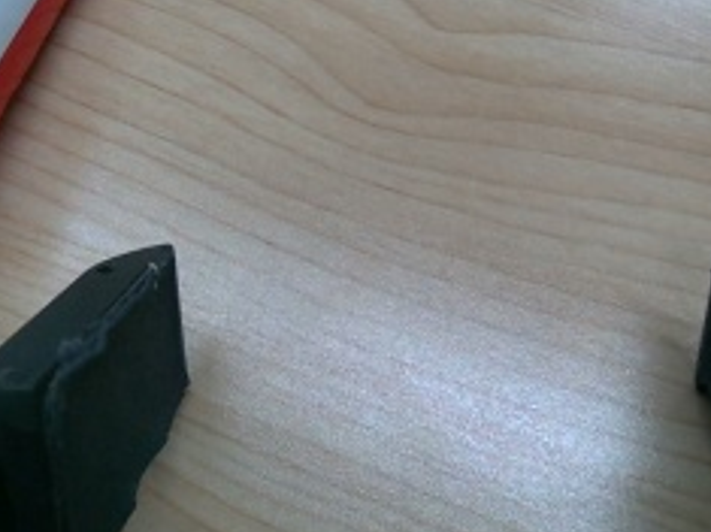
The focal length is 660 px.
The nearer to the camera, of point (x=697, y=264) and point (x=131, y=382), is point (x=131, y=382).
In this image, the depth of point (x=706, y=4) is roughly 137 mm.
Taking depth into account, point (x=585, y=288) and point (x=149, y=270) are 70 mm apart.
